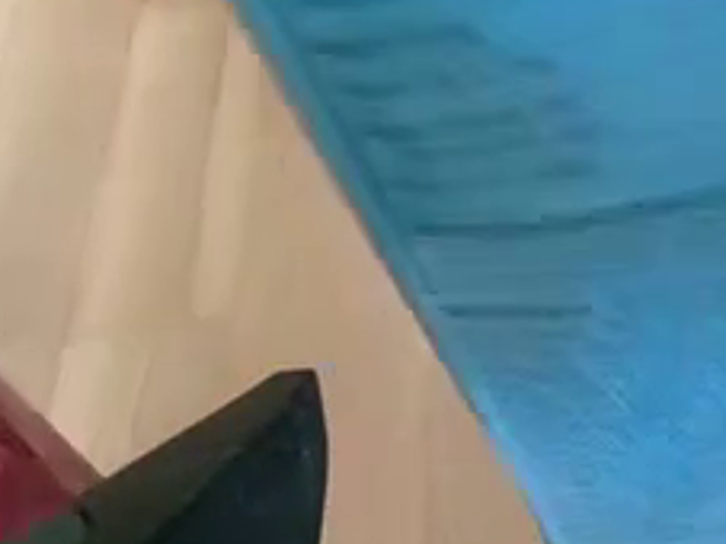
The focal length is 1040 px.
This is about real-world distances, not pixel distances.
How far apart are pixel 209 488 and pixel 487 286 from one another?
3.7 centimetres

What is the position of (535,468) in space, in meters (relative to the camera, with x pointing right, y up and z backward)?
(0.024, -0.027, -0.139)

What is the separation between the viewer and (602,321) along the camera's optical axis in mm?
111

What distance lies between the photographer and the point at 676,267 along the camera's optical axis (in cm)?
10.4

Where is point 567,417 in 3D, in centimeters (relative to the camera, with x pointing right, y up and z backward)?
(2.6, -1.8, -12.8)

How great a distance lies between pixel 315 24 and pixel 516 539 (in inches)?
5.78

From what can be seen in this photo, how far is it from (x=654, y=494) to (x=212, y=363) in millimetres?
139

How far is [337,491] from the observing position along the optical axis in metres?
0.227

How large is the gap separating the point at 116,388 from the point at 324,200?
0.226ft

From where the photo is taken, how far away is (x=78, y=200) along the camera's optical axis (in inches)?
12.40

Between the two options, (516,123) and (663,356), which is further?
(663,356)

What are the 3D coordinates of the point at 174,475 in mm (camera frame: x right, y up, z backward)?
(-14, -16, -87)

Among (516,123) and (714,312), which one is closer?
(516,123)

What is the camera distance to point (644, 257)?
10.3 centimetres

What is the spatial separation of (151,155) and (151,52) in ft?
0.154

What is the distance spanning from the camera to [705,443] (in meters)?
0.134

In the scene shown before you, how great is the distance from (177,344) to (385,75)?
7.58 inches

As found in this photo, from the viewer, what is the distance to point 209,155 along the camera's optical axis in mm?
308

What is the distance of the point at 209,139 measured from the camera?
31.2 cm

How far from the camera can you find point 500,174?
9.4 cm
